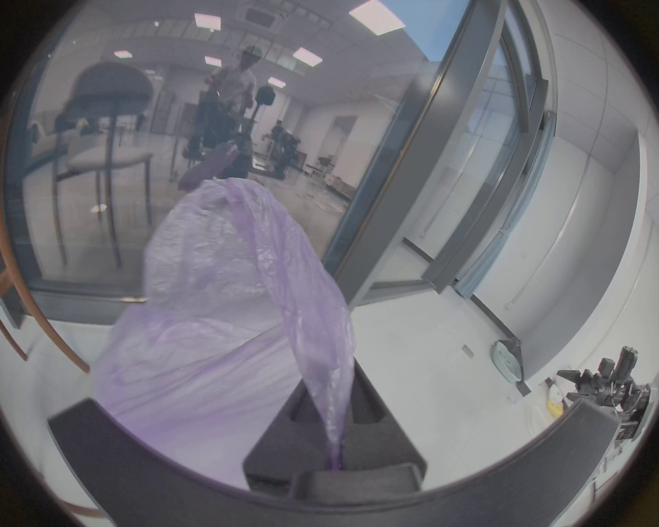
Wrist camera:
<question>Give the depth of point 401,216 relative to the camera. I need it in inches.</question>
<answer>Somewhere near 22.7 inches.</answer>
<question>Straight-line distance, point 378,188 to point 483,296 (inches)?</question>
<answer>approx 96.9 inches</answer>
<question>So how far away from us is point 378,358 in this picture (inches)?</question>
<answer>It's about 29.0 inches away.</answer>
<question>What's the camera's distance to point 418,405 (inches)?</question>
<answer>Depth: 22.8 inches.</answer>
